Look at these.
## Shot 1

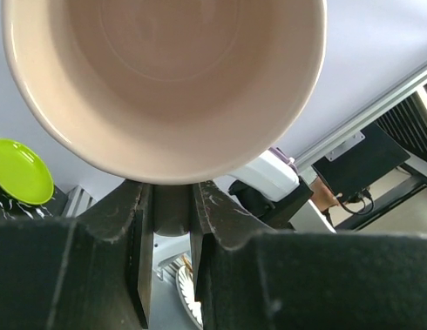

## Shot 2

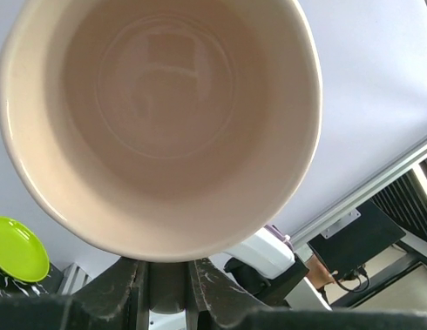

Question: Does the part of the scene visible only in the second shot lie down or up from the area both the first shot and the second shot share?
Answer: up

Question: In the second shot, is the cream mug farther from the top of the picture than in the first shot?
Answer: yes

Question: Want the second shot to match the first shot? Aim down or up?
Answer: down

